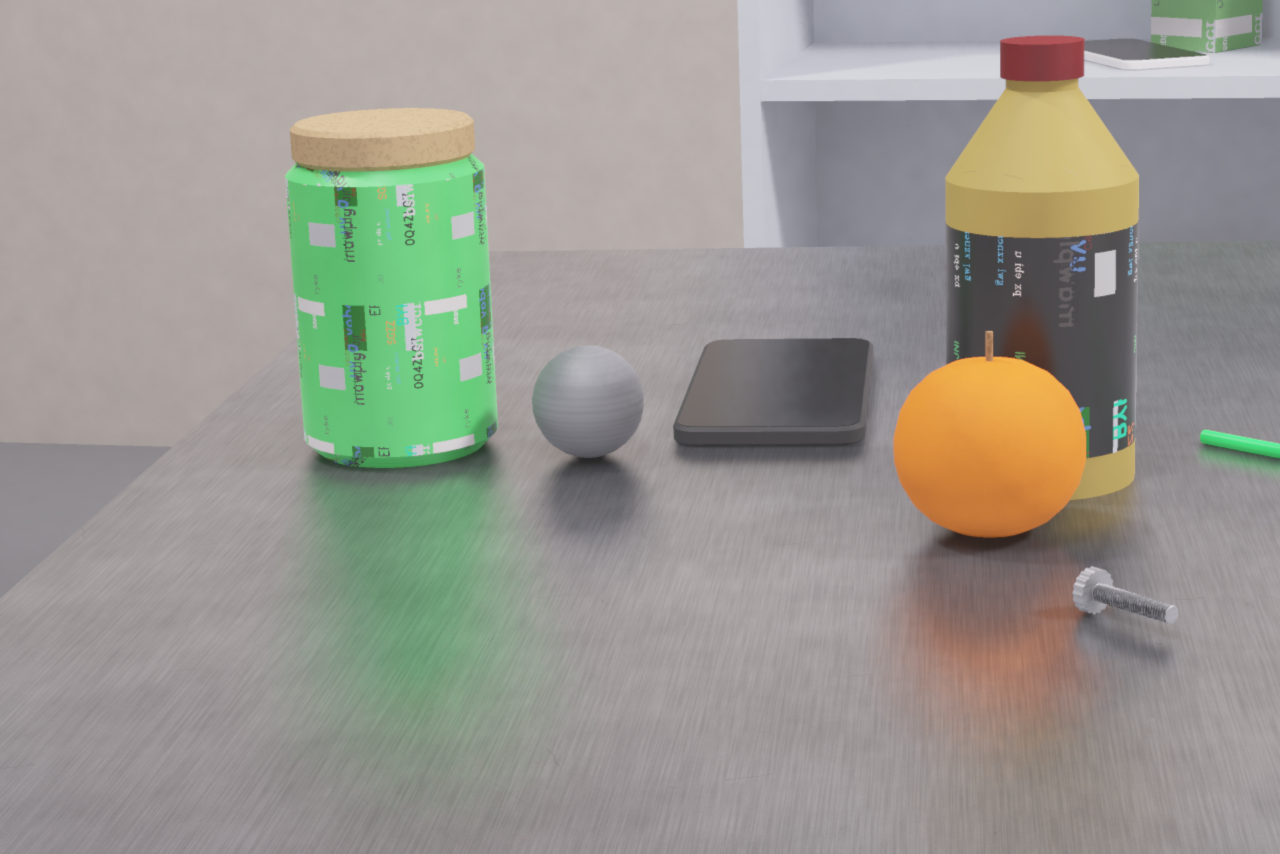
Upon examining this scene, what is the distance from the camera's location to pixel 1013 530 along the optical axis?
838 millimetres

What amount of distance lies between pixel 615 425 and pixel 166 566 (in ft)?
0.62

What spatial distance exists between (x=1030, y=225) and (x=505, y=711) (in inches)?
11.07

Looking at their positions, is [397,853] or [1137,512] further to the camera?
[1137,512]

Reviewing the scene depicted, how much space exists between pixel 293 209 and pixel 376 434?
9.3cm

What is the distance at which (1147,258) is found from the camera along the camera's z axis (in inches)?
51.80

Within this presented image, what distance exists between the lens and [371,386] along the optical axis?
0.95m

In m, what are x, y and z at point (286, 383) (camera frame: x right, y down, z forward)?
(-0.159, -0.020, 1.112)

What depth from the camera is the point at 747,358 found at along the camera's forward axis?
1090 millimetres

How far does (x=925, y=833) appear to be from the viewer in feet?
2.03

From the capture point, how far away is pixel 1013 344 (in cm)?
88.0

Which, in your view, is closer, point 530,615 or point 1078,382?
point 530,615

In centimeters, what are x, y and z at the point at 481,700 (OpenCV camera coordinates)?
(-4.6, 8.0, 71.9)

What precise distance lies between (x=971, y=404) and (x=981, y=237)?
0.08 metres

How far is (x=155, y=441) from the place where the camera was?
15.256ft

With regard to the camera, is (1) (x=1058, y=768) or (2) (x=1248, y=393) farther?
(2) (x=1248, y=393)

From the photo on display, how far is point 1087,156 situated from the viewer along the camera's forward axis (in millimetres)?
870
